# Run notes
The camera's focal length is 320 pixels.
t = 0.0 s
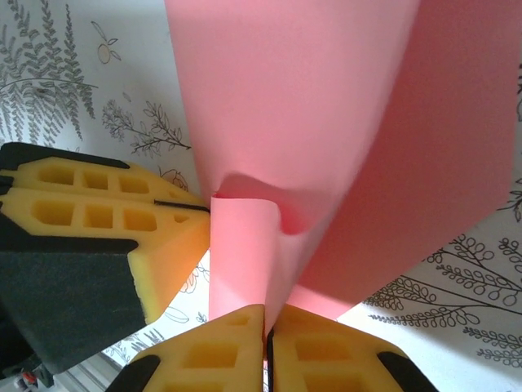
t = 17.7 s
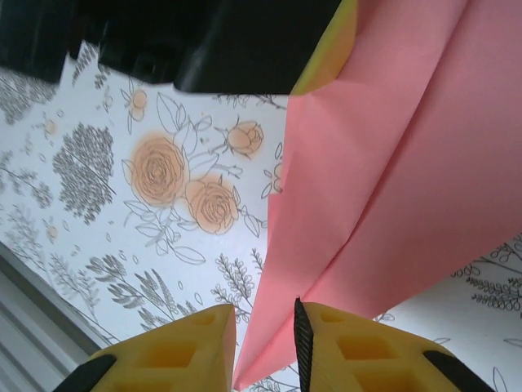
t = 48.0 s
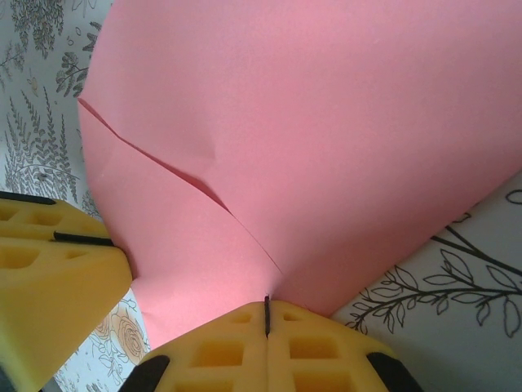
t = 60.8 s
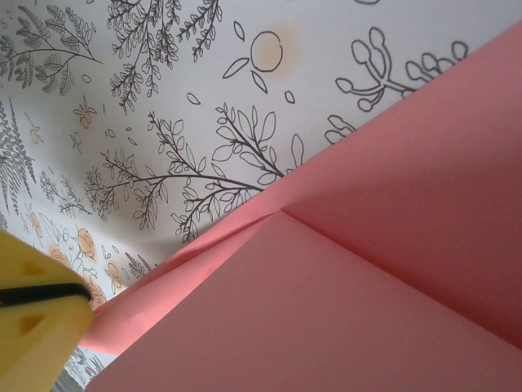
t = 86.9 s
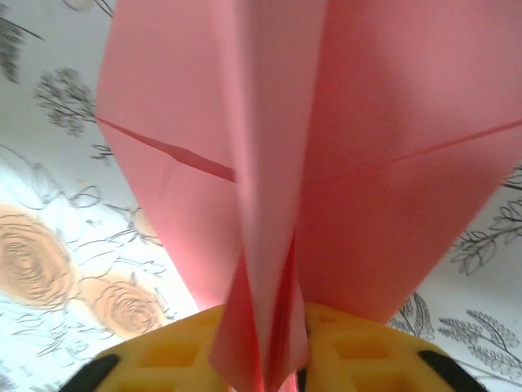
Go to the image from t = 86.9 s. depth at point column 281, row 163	8.5 cm
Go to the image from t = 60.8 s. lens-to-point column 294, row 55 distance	6.9 cm
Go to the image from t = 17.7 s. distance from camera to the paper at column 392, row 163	13.0 cm
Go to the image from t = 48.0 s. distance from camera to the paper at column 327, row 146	7.2 cm
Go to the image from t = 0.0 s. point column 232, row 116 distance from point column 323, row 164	3.6 cm
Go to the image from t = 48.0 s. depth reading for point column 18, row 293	7.5 cm
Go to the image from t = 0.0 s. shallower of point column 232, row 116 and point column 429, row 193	point column 429, row 193
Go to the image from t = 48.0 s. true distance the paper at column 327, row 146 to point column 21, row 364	9.3 cm
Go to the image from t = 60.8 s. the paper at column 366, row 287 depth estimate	6.1 cm
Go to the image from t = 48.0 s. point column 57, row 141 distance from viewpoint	18.4 cm
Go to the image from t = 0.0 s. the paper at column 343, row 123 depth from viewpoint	8.8 cm
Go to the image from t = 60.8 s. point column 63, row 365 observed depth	9.6 cm
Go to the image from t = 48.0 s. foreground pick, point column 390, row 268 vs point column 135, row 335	point column 390, row 268
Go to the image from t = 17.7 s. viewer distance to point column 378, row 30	13.0 cm
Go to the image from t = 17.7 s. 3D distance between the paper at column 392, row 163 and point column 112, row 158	15.8 cm
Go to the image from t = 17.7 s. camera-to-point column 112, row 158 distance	19.3 cm
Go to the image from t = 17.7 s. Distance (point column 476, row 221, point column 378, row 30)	8.6 cm
